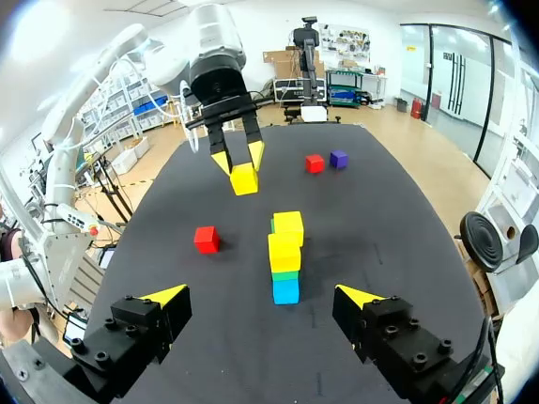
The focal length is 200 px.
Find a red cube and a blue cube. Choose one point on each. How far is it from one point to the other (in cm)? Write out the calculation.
Red cube: pixel (205, 239), depth: about 28.8 cm
Blue cube: pixel (284, 288), depth: about 22.2 cm
Difference across the image: about 12.6 cm
Depth difference = 28.8 - 22.2 = 6.6 cm
Distance = sqrt(difference across the image^2 + depth difference^2) = sqrt(12.6^2 + 6.6^2) = 14.2 cm
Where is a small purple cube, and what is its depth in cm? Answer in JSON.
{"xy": [339, 159], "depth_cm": 41.7}
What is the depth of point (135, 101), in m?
3.295
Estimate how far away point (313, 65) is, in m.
1.819
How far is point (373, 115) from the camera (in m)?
3.000
